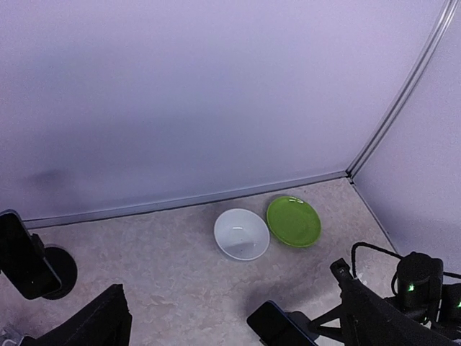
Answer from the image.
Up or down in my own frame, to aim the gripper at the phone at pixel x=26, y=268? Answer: down
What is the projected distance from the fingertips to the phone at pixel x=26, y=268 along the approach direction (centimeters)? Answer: 10.5
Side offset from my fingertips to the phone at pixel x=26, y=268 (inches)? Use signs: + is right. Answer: -10.9
